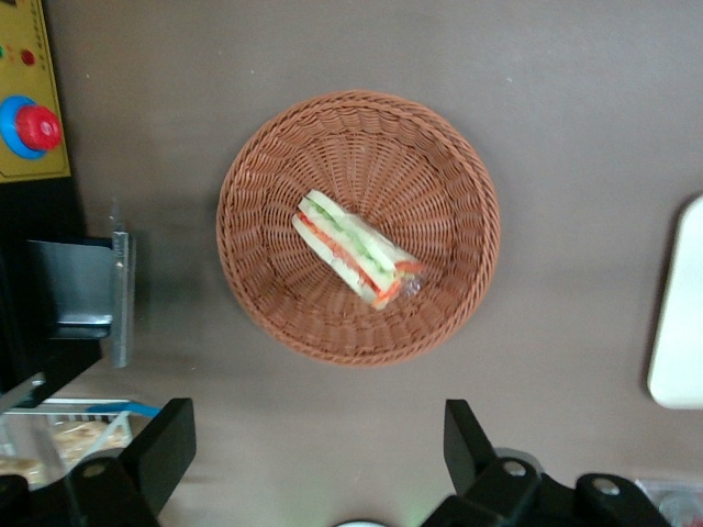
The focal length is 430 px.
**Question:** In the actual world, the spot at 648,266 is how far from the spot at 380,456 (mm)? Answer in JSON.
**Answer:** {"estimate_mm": 414}

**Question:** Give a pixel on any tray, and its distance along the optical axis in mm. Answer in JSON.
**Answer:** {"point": [679, 318], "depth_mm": 494}

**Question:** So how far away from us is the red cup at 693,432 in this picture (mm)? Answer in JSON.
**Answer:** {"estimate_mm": null}

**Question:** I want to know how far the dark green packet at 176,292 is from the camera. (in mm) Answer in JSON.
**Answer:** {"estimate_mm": null}

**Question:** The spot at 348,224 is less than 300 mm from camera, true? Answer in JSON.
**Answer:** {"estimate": false}

